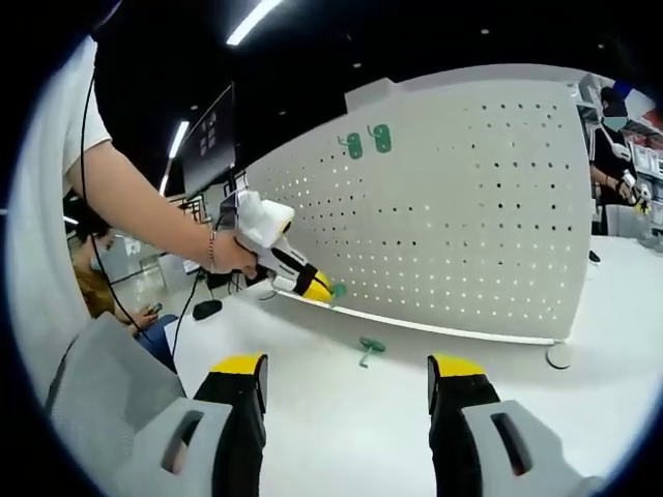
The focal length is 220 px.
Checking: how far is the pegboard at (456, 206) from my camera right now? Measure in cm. approximately 25.9 centimeters
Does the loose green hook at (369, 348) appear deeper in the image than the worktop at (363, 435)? yes
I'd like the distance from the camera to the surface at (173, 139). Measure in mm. approximately 2310 millimeters
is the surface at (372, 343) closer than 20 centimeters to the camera no
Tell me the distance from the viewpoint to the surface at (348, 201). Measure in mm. approximately 365 millimeters
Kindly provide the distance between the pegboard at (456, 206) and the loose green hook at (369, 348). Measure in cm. approximately 24.9 centimeters
